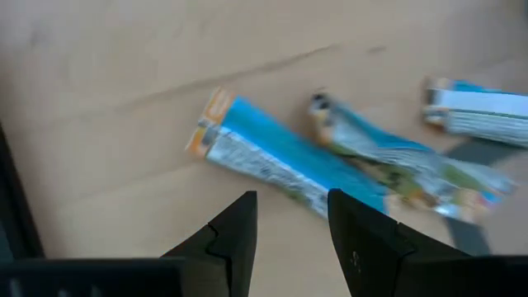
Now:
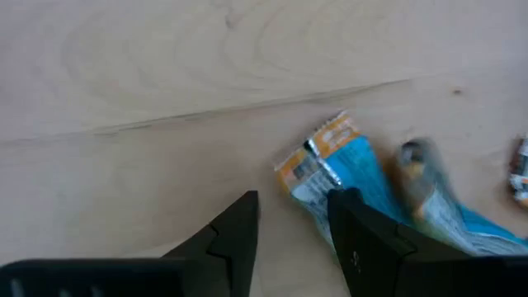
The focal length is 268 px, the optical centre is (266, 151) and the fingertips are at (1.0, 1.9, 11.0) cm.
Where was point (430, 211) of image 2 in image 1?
[340, 139]
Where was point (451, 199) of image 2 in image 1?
[364, 128]
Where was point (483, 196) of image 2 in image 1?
[408, 124]
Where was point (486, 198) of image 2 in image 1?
[410, 125]
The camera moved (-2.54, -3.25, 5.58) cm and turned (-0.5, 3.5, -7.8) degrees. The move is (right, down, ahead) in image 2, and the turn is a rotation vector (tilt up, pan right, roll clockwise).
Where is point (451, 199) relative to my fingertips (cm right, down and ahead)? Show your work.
Same point in image 1: (364, 128)
Lens distortion: small
With the camera's turn undone = (364, 128) rotated by (0.5, -3.5, 7.8) degrees = (348, 138)
Shift in x = 348 - 451 = -103 px
Pixels from centre = 348 - 266 = 82 px
Depth = (focal length * move right - pixels from centre * move ahead) / shift = (268 * (-2.54) - 82 * 5.58) / (-103) = (-680.72 - 457.56) / (-103) = -1138.28 / (-103) = 11.1 cm
Right of the camera = (x - centre x) * depth / focal length = (451 - 266) * 11.1 / 268 = 7.7 cm
Down from the camera = (y - centre y) * depth / focal length = (199 - 151) * 11.1 / 268 = 2.0 cm
From the fingertips = (right, down, depth) - fingertips = (7.7, 2.0, 11.1) - (1.0, 1.9, 11.0) = (6.7, 0.1, 0.1) cm
Is that point where the fingertips would close? no
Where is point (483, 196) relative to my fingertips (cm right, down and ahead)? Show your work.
Same point in image 1: (408, 124)
Lens distortion: small
With the camera's turn undone = (408, 124) rotated by (0.5, -3.5, 7.8) degrees = (390, 140)
Shift in x = 390 - 483 = -93 px
Pixels from centre = 390 - 266 = 124 px
Depth = (focal length * move right - pixels from centre * move ahead) / shift = (268 * (-2.54) - 124 * 5.58) / (-93) = (-680.72 - 691.92) / (-93) = -1372.64 / (-93) = 14.8 cm
Right of the camera ~ 12.2 cm
Down from the camera ~ 2.5 cm
From the fingertips = (right, down, depth) - fingertips = (12.2, 2.5, 14.8) - (1.0, 1.9, 11.0) = (11.2, 0.6, 3.8) cm
Is that point where the fingertips would close? no
